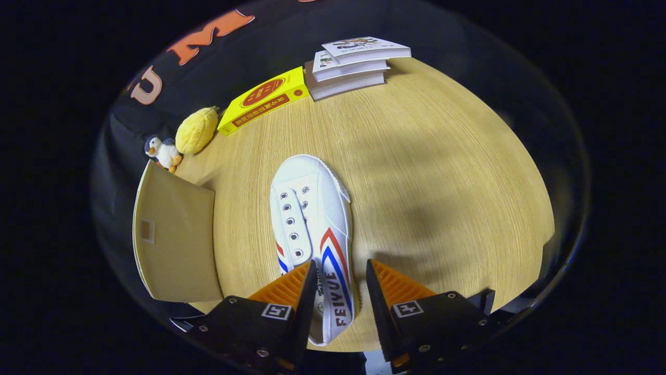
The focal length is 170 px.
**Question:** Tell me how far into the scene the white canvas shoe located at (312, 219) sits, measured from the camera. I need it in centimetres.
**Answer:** 16.0

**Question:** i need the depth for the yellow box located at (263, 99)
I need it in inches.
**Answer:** 12.1

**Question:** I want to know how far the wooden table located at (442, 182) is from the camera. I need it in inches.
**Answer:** 6.9

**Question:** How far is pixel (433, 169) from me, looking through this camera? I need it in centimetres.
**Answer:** 18.3

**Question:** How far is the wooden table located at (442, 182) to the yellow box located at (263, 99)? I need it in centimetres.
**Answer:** 40.1

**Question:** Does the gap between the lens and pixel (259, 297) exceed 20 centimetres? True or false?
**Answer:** false

